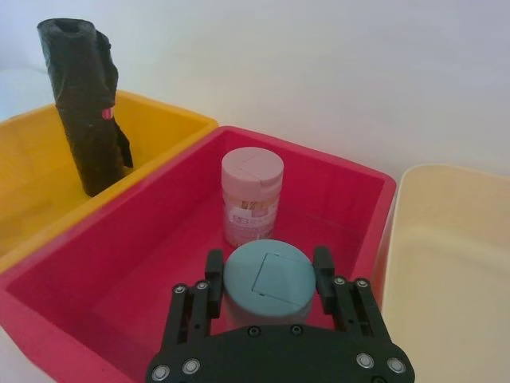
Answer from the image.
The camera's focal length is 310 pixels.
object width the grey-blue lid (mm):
48
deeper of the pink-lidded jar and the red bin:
red bin
